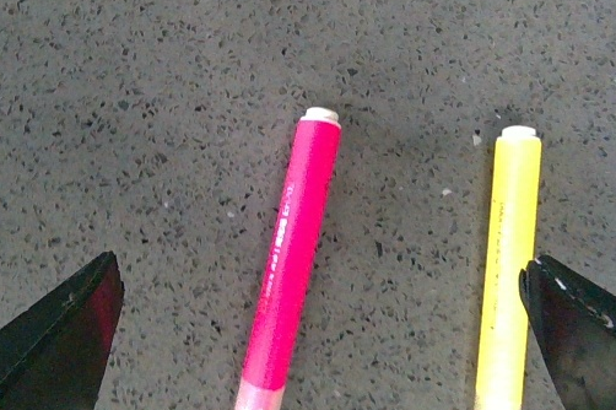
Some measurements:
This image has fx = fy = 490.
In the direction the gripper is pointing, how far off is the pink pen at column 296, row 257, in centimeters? 4.9 centimeters
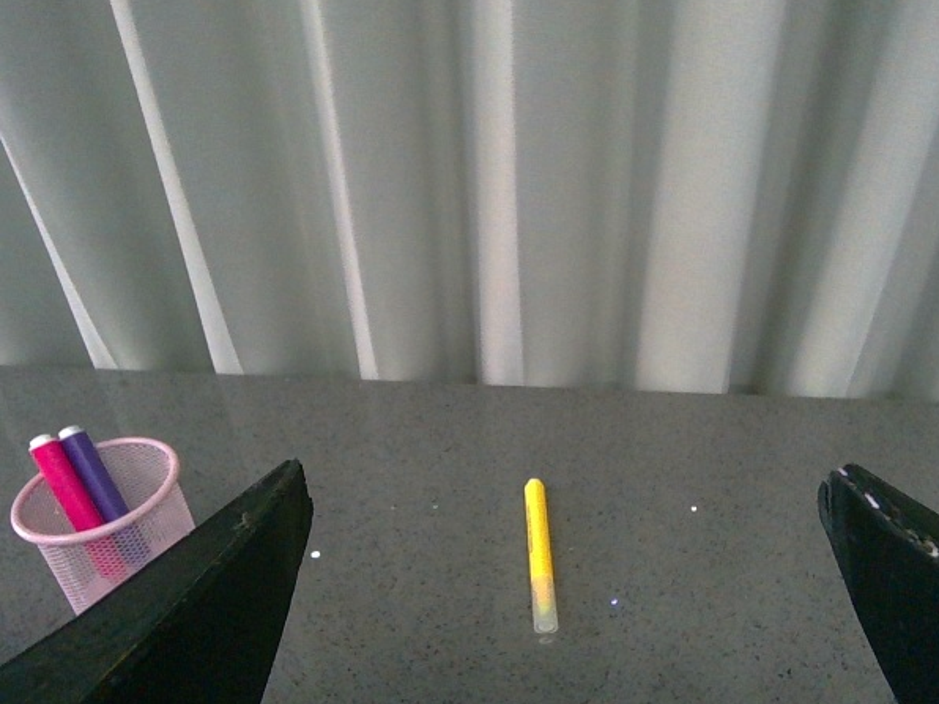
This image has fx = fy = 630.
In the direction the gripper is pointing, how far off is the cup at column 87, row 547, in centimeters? 16.9 centimeters
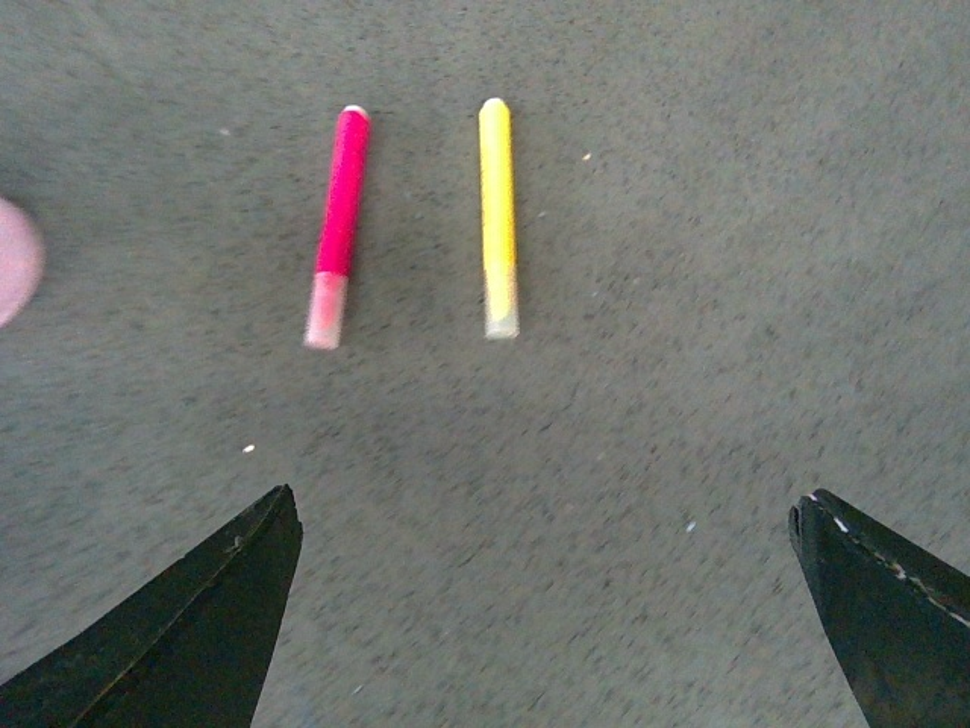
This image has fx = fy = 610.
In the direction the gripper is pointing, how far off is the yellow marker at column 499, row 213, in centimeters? 23.0 centimeters
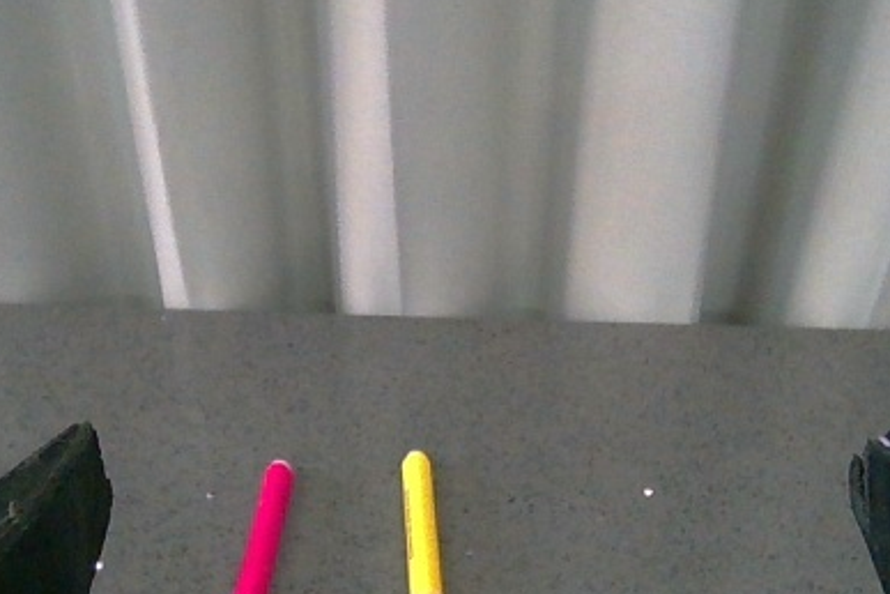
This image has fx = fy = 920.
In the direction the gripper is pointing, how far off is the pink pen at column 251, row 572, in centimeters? 22.8 centimeters
